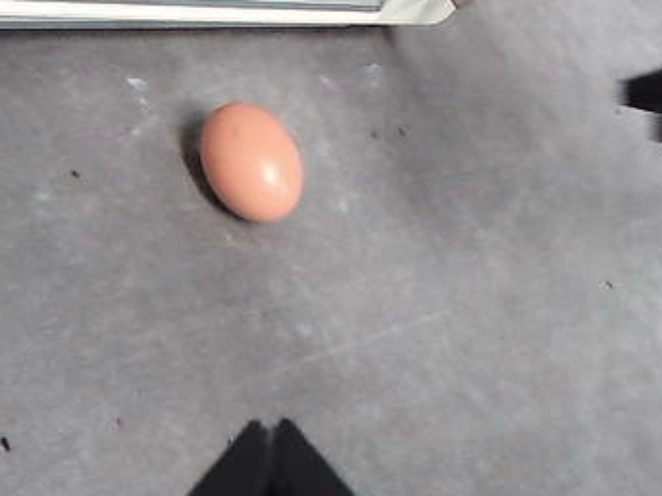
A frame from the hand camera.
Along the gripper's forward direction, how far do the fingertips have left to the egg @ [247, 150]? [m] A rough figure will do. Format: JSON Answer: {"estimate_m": 0.28}
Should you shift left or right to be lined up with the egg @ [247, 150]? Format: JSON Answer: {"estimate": "left"}
